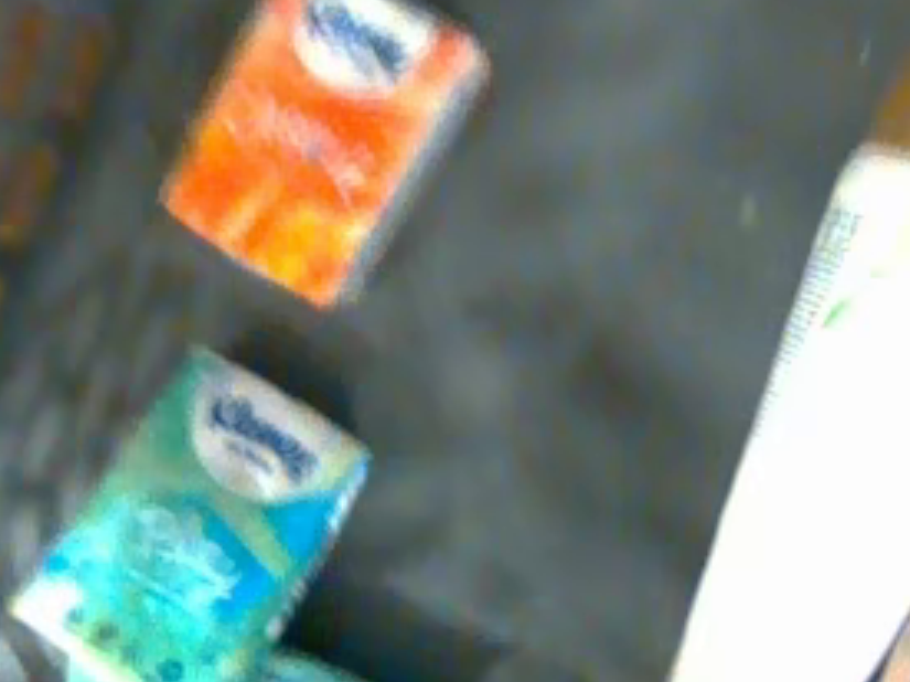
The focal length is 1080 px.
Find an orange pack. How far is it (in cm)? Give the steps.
Location: (349, 84)
Opposite edges: (222, 75), (413, 181)
Span in pixels = √((413 − 222)² + (181 − 75)²) = 218 px
Physical span ≈ 5.4 cm
Depth = focal length × physical span ÷ span in pixels = 1080 × 5.4 ÷ 218 = 26.8 cm
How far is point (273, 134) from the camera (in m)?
0.263
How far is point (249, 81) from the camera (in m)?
0.263
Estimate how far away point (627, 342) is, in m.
0.279
